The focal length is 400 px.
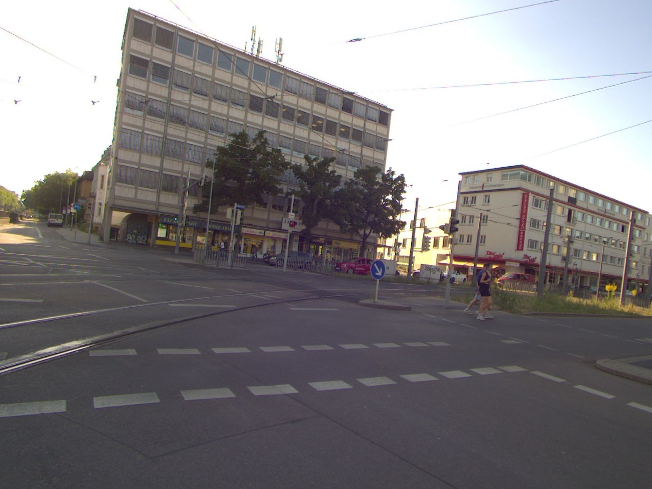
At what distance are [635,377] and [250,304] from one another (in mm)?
8083

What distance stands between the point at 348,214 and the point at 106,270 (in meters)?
27.5

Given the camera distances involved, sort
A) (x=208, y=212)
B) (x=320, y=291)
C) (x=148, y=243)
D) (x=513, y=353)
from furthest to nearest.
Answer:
(x=148, y=243) → (x=208, y=212) → (x=320, y=291) → (x=513, y=353)

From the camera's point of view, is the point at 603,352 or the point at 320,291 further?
the point at 320,291

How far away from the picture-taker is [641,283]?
72790 millimetres

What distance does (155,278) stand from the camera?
1317cm

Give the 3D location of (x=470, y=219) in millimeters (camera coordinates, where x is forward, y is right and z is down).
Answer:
(59699, 21835, -3693)

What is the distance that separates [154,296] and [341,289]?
9329 millimetres

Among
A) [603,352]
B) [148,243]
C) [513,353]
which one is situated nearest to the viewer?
[513,353]

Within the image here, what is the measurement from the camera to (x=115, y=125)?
41007 millimetres

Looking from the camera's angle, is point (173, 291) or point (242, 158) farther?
point (242, 158)

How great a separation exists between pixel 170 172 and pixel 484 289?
33.2 metres

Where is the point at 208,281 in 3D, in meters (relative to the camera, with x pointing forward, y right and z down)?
(14.31, -4.11, 1.25)

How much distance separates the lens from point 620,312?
20287mm

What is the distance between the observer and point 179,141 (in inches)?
1509

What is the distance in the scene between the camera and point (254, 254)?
4263 cm

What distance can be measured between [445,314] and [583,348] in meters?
3.84

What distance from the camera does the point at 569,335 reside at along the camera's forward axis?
11468 millimetres

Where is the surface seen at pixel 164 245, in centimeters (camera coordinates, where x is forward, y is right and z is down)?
(3811, -1492, 11)

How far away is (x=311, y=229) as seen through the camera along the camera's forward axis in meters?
45.7

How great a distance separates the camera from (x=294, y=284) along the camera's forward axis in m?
17.1

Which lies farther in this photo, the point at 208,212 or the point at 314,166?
the point at 314,166

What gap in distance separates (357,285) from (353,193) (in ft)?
63.6
